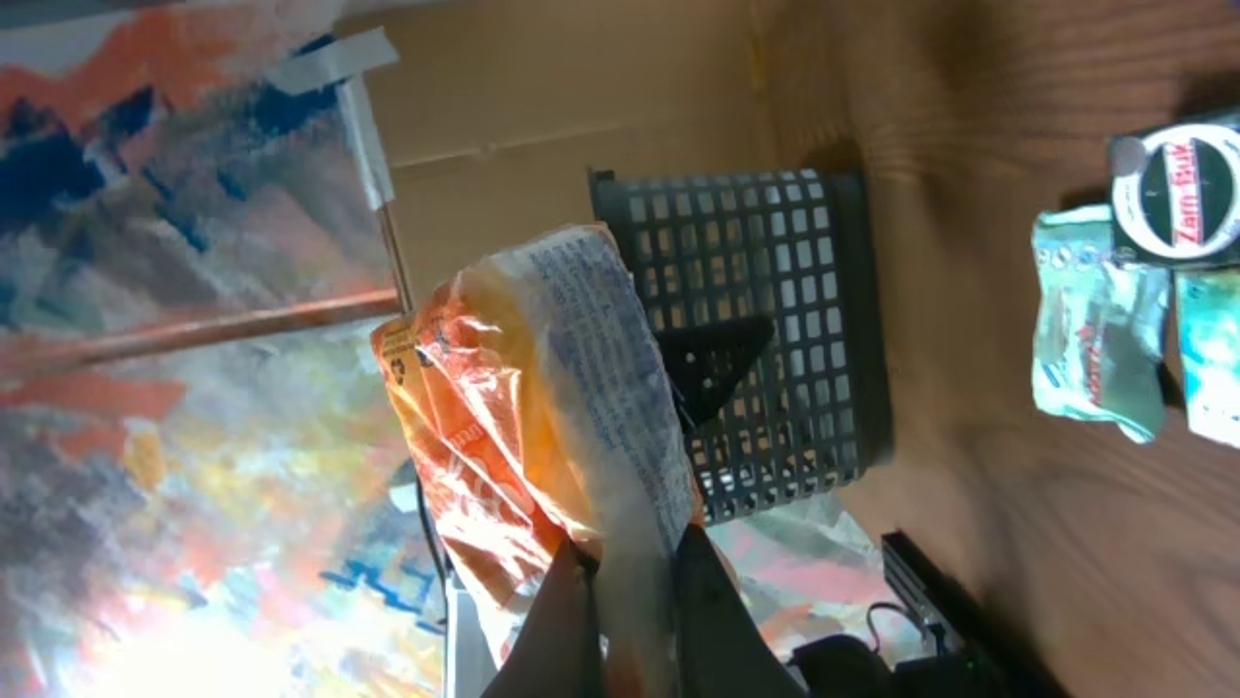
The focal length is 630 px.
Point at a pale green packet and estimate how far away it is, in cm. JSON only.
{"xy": [1105, 301], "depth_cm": 31.5}
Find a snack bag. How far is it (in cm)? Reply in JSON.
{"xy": [524, 365], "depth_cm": 8.7}
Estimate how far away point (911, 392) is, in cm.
61.2
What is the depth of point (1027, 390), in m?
0.430
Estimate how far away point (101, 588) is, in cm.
111.7
